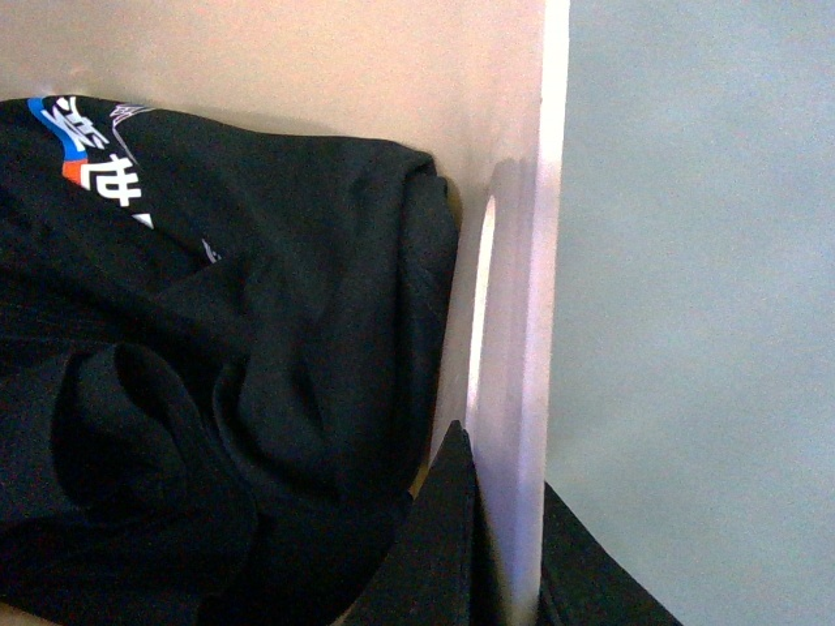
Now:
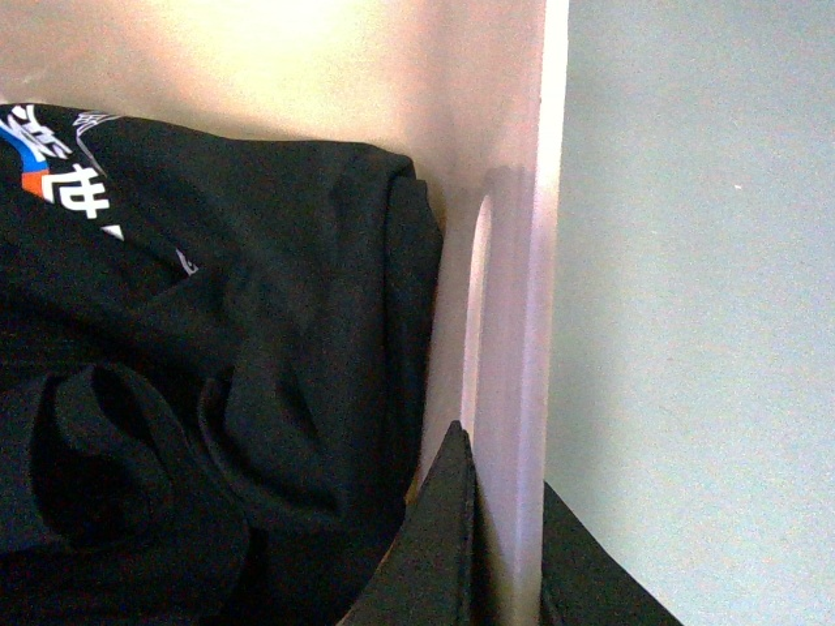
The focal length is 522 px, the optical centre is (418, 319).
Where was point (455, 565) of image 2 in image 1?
on the gripper
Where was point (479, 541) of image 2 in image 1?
on the gripper
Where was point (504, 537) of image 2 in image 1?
on the gripper
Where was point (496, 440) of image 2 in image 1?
on the gripper
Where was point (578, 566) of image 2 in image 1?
on the gripper
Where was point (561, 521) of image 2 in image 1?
on the gripper
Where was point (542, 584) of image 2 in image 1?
on the gripper
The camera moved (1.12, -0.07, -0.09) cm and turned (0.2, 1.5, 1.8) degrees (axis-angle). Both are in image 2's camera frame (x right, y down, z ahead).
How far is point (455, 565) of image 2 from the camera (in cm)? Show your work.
Match in image 1: it moves with the camera, so can't triangulate
Depth by eye ≈ 6.5 cm
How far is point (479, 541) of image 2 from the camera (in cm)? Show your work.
Match in image 1: it moves with the camera, so can't triangulate
Depth by eye ≈ 8.1 cm
